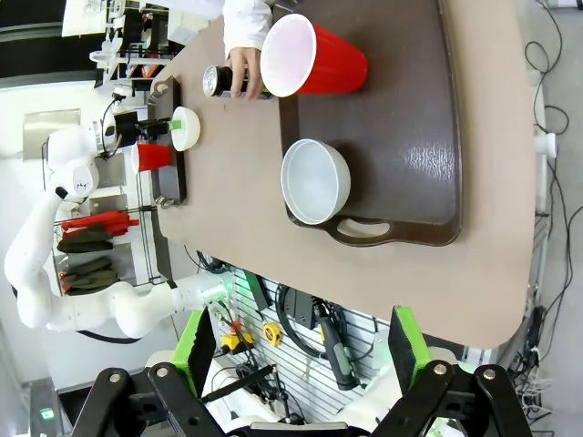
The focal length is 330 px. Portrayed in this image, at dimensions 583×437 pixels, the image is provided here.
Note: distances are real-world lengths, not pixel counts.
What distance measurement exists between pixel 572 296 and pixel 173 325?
4682mm

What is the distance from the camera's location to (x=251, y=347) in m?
1.06

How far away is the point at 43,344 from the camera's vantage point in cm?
324.6

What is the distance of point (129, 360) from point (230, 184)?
4.47 metres

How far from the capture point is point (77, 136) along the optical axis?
624 millimetres

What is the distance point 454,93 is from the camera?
0.29 m

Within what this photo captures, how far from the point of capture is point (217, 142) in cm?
72.6

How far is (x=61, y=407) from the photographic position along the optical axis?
9.806 feet

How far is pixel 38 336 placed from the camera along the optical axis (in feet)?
10.55

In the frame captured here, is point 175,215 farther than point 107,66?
No

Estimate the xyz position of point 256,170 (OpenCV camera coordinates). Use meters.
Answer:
(-0.076, -0.104, 0.620)

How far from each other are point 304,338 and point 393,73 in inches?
26.93

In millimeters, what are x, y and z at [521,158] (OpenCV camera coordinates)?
(221, -65, 268)

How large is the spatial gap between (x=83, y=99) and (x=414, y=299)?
4.53 metres

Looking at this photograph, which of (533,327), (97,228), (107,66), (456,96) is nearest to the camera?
(456,96)

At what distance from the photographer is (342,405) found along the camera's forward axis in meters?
0.76

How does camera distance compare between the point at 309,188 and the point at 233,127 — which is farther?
the point at 233,127

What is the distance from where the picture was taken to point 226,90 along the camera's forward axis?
486mm

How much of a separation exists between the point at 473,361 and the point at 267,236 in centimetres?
44.1

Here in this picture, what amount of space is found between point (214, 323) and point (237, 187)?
65.1 cm

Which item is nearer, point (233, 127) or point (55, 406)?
point (233, 127)

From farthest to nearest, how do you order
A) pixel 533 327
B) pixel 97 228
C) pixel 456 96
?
pixel 97 228 > pixel 533 327 > pixel 456 96

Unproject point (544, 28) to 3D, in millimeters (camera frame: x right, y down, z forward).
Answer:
(904, -718, 799)
